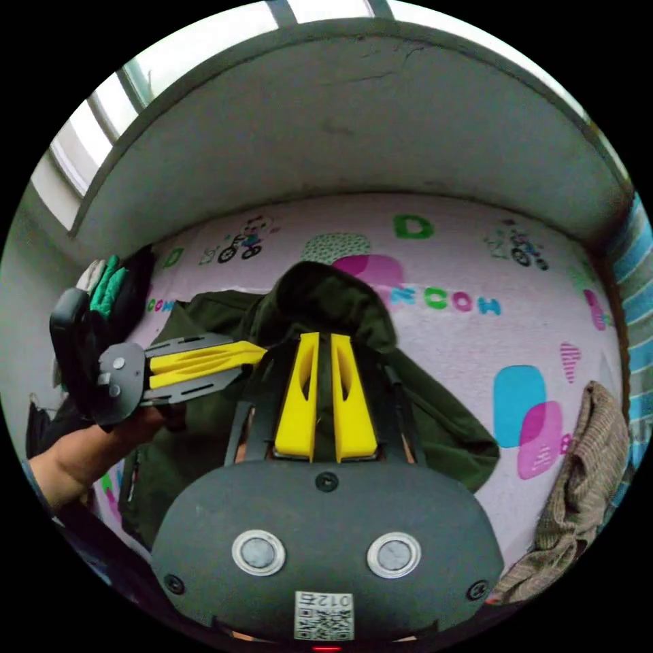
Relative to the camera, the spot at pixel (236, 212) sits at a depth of 39.3 cm.
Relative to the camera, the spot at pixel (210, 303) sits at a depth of 25.6 cm.
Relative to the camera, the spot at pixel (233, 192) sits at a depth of 33.5 cm.
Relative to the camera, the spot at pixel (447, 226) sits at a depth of 26.4 cm.
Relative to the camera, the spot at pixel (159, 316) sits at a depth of 31.0 cm.
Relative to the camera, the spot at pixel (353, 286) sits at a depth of 19.7 cm.
